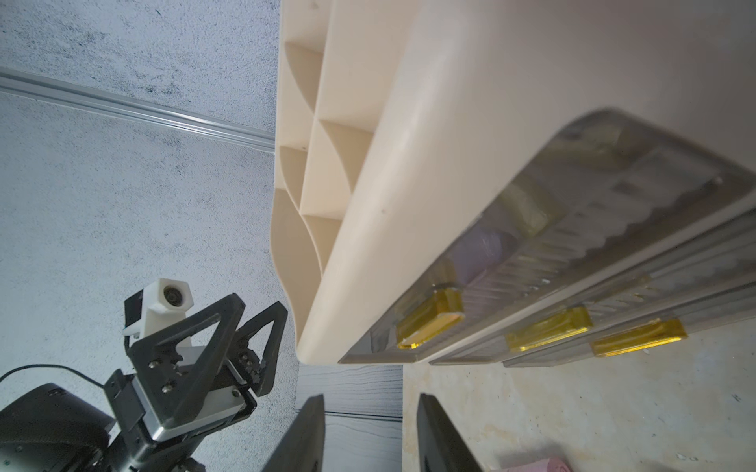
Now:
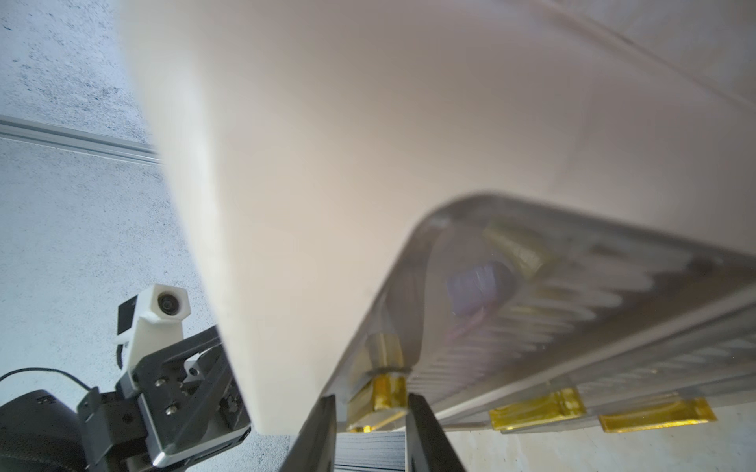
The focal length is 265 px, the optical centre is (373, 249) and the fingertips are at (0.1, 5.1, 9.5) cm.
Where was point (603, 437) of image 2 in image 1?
[587, 369]
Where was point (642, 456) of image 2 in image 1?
[618, 380]
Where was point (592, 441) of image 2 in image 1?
[577, 372]
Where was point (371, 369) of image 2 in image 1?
[434, 285]
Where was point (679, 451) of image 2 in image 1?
[650, 373]
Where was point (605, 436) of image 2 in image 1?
[590, 366]
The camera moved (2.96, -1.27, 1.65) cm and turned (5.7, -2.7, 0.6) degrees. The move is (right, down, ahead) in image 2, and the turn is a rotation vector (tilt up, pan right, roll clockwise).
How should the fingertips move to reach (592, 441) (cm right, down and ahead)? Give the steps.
Match in image 1: (577, 372)
Lens distortion: small, but non-square pixels can throw off triangulation
Depth ≈ 21.0 cm
Right of the camera ≈ 17.5 cm
Down from the camera ≈ 14.2 cm
From the fingertips = (right, down, depth) - fingertips = (17.5, 14.2, 21.0) - (0.1, 5.1, 9.5) = (17.4, 9.1, 11.5) cm
Between the fingers? no
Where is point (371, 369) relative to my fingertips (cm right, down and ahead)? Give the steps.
Match in image 1: (434, 285)
Lens distortion: small
Corrected for the turn = (434, 285) rotated by (-5.7, 2.7, -0.6) degrees = (449, 312)
Parallax in x = 449 - 371 = 78 px
Pixels from centre = 449 - 373 = 76 px
Depth = (focal length · move right - pixels from centre · move ahead) / parallax = (265 · 2.96 - 76 · 1.65) / 78 = (784.4 - 125.4) / 78 = 659 / 78 = 8.4 cm
Right of the camera ≈ -0.1 cm
Down from the camera ≈ 3.6 cm
From the fingertips = (right, down, depth) - fingertips = (-0.1, 3.6, 8.4) - (0.1, 5.1, 9.5) = (-0.2, -1.5, -1.1) cm
Between the fingers? no
